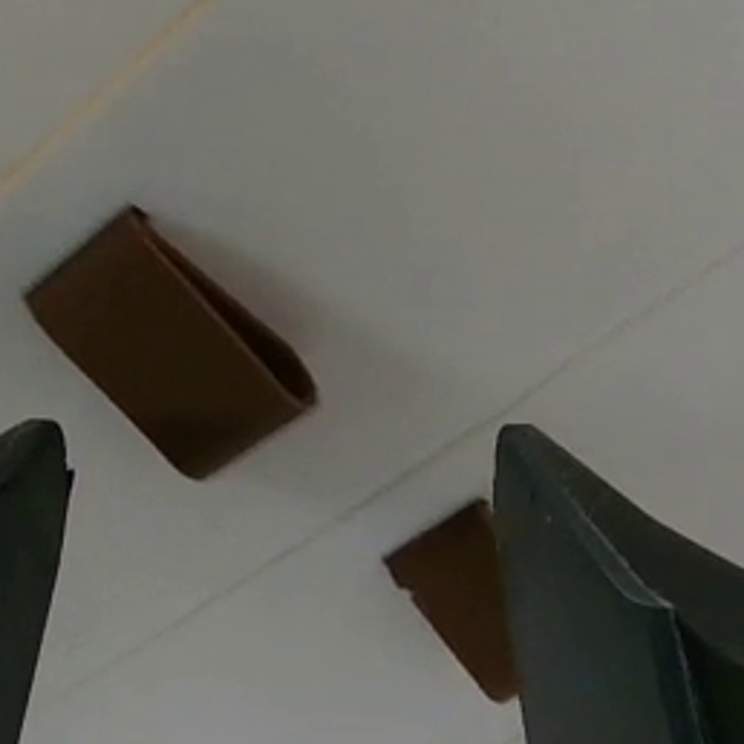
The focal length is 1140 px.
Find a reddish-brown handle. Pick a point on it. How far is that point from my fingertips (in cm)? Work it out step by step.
Where the fingertips would meet: at (275, 446), depth ~ 14.9 cm
Reddish-brown handle: at (171, 347), depth ~ 14.6 cm
Ahead = object depth - fingertip depth = 14.6 - 14.9 = -0.3 cm
Right of the fingertips ~ -1.3 cm
Down from the fingertips ~ -1.3 cm
Distance = sqrt(ahead**2 + right**2 + down**2) = sqrt((-0.3)**2 + (-1.3)**2 + (-1.3)**2) = 1.9 cm
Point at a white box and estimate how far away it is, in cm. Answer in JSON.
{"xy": [670, 50], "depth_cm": 13.8}
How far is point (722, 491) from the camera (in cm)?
18.6
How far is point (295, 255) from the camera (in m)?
0.148
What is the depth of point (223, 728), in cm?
20.8
